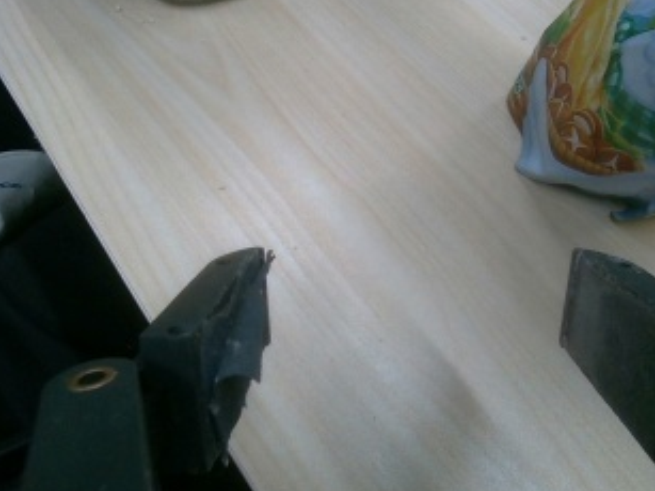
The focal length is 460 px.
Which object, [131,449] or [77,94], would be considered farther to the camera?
[77,94]

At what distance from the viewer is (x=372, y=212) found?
155 millimetres

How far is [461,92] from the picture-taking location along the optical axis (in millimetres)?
185

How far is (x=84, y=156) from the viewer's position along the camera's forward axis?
0.522ft

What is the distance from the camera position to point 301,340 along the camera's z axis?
0.437ft

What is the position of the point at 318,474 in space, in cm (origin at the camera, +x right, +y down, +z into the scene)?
(-0.2, 5.8, 11.7)

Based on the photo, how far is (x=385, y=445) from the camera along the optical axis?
120 millimetres

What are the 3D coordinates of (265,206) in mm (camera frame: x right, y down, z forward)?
(-20, -13, 154)

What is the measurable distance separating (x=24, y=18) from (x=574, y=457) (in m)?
0.244

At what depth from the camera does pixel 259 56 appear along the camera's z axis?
0.186 metres

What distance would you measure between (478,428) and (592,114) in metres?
0.097

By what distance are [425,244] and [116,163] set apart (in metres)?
0.105

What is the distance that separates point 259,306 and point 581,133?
0.112 m

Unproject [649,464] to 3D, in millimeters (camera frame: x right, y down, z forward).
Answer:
(89, 61, 119)

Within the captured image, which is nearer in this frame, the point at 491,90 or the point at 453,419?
the point at 453,419

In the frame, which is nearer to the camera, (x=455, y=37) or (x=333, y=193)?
(x=333, y=193)

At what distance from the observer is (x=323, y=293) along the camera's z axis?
0.460ft

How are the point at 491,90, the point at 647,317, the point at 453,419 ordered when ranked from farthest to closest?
the point at 491,90 → the point at 453,419 → the point at 647,317

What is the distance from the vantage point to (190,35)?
0.621 ft

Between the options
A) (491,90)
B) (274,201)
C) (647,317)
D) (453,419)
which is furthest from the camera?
(491,90)

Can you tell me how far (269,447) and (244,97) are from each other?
0.122 metres

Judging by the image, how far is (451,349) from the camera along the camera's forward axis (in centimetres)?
13.4
